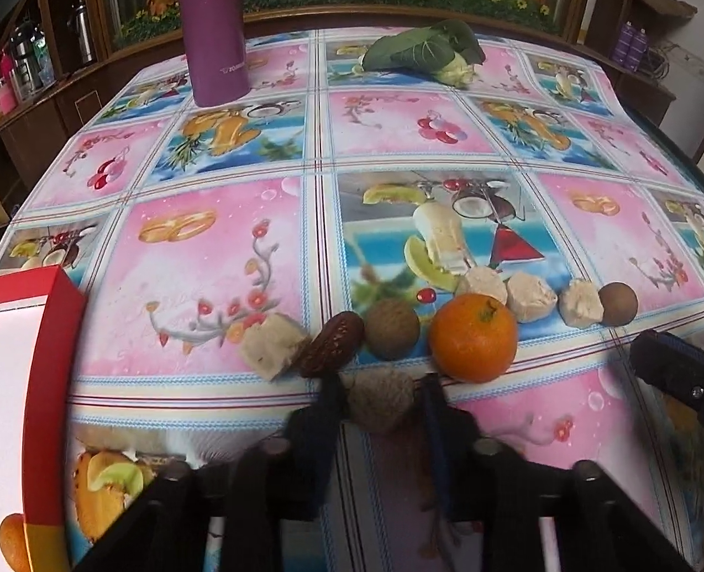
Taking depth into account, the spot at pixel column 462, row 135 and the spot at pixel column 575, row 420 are 222 mm apart.
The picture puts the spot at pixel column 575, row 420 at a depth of 114 mm.
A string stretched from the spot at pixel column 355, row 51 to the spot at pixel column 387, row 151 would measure 242 mm.
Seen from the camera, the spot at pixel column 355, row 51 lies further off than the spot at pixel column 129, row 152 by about 109 mm.
